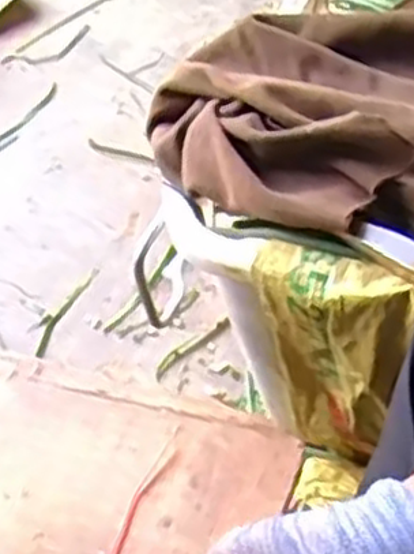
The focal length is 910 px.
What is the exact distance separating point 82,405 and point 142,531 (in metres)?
0.122

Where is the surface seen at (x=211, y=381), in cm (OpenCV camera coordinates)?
(0.7, 12.0, 107.1)

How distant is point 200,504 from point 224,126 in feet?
0.936

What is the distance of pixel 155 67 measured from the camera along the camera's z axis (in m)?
1.460

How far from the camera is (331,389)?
2.514 ft

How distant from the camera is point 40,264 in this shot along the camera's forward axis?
124.2 centimetres

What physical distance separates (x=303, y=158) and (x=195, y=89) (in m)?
0.115

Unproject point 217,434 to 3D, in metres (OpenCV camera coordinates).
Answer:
(0.009, 0.120, 0.715)

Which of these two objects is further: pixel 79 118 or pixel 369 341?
pixel 79 118

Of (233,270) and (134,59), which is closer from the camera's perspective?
(233,270)

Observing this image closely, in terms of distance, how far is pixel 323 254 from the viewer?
67.1 centimetres

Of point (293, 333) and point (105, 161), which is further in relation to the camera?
point (105, 161)

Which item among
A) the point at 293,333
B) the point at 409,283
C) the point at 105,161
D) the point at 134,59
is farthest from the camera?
the point at 134,59

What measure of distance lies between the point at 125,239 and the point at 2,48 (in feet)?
1.749

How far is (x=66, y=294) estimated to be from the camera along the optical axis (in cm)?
120.1

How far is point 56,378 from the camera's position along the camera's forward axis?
78.0 cm

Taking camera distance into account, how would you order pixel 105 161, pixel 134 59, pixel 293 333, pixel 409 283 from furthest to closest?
pixel 134 59 → pixel 105 161 → pixel 293 333 → pixel 409 283

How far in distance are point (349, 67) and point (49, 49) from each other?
884 millimetres

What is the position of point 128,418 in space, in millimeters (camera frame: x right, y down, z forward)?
(-60, 111, 743)

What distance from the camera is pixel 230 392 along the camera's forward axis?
1.056m

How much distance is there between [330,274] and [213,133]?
0.149 meters

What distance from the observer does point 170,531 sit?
67.8 centimetres

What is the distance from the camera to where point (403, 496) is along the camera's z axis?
1.251 ft
